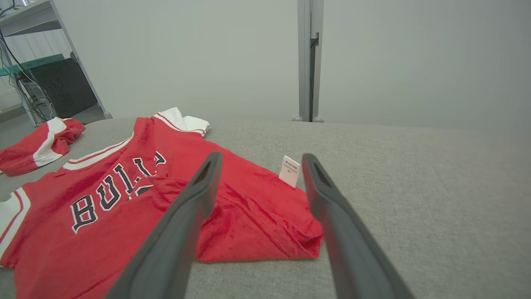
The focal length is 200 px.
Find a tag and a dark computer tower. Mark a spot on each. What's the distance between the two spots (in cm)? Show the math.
Tag: at (288, 175), depth ≈ 23.4 cm
Dark computer tower: at (59, 77), depth ≈ 154.4 cm
Offset across the image ≈ 177.0 cm
Depth offset = 154.4 - 23.4 = 131.0 cm
Total distance = √(offset across the image² + depth offset²) = √(177.0² + 131.0²) = 220.2 cm
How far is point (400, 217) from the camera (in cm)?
19.6
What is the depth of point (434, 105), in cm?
56.2
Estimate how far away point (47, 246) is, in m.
0.197
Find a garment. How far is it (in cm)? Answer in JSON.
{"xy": [80, 217], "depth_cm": 23.0}
